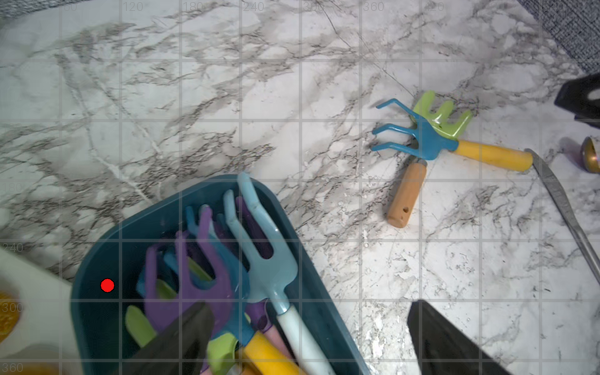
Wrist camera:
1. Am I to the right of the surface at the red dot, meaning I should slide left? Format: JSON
{"answer": true}
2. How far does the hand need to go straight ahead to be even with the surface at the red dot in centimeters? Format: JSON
{"answer_cm": 5.5}
